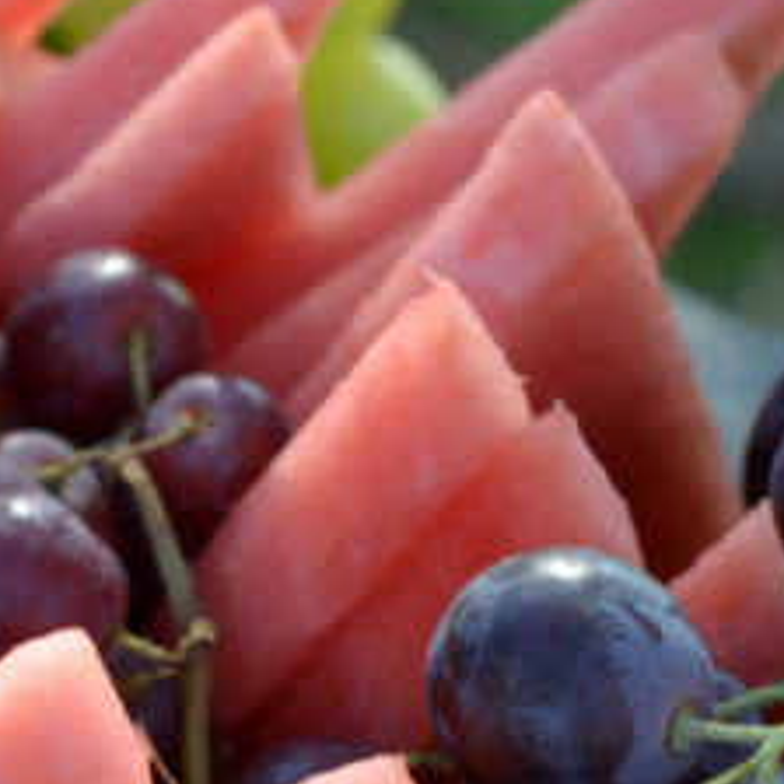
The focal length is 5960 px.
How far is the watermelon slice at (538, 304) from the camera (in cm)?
63.9
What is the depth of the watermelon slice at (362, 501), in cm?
61.7
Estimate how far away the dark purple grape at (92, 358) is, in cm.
64.2
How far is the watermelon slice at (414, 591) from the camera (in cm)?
61.7
